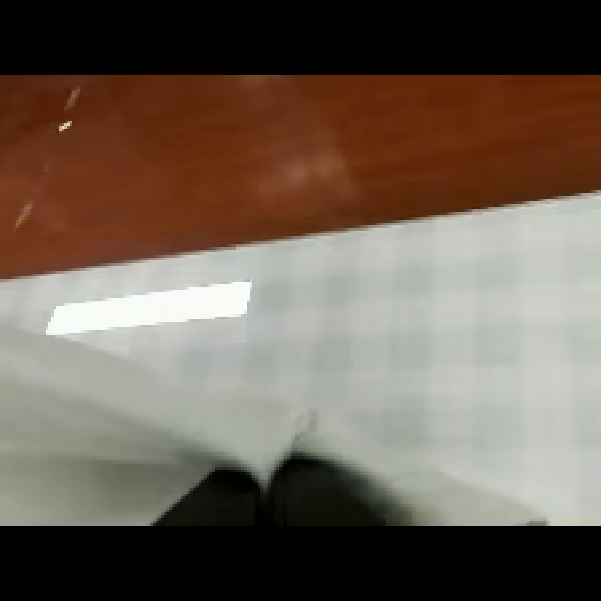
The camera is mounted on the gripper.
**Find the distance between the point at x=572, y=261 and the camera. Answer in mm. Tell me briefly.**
The camera is 563 mm from the point at x=572, y=261.

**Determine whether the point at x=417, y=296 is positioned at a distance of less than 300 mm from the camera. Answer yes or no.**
no

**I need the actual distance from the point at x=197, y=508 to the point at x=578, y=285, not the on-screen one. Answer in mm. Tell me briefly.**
About 515 mm.

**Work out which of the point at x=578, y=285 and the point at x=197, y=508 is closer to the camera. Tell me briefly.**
That would be the point at x=197, y=508.

